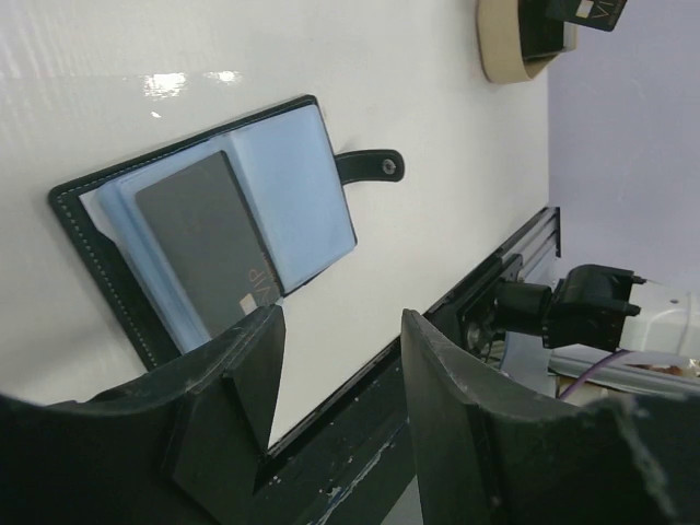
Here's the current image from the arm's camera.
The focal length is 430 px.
The separation between the fingertips and the dark card at (195,210) measures 0.092 m.
Seen from the wrist camera, the card holder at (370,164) is offset from the fingertips by 0.014 m to the right.
The estimated depth of the card holder from the camera is 0.279 m.
